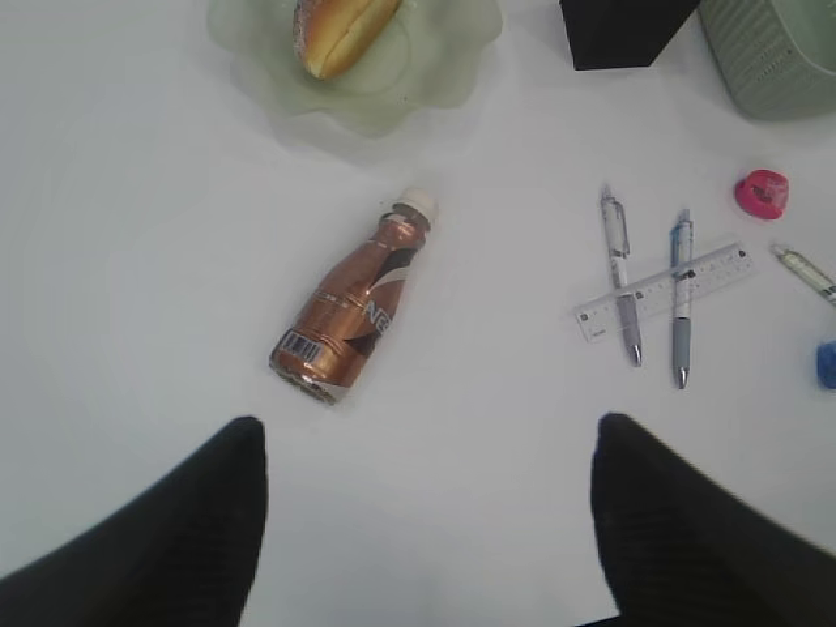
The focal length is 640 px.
Input: whats the distance to the coffee @ (x=354, y=305) from the gripper fingers
Output: 0.306 meters.
